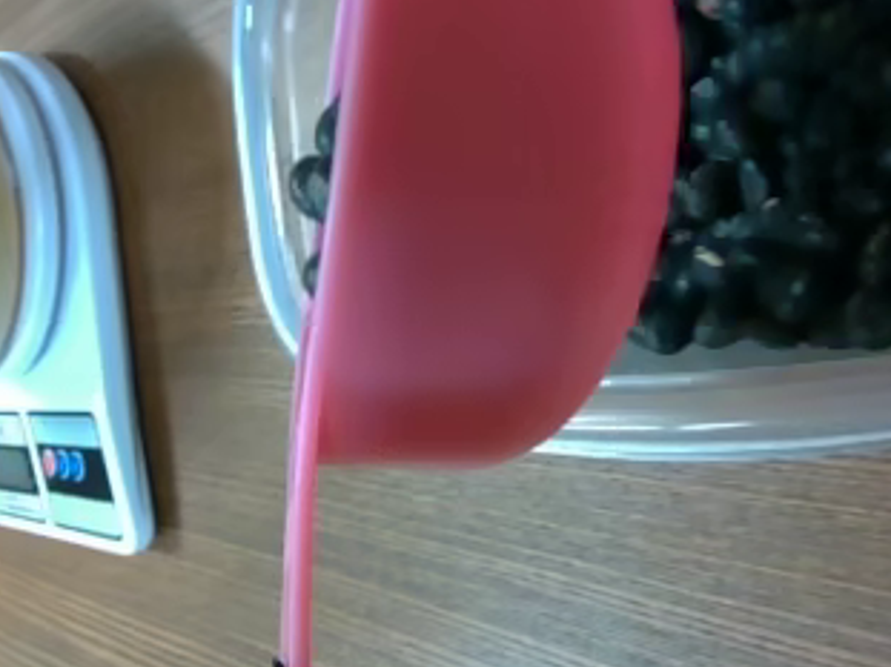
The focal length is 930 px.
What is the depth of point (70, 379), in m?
0.39
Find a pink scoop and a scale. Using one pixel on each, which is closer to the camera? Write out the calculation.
Pink scoop: pixel (505, 70), depth ≈ 9.0 cm
Scale: pixel (47, 407), depth ≈ 40.9 cm
Compare the depths: 9.0 < 40.9
Closer to the camera: pink scoop
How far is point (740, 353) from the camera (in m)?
0.14
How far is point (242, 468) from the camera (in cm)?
34.2
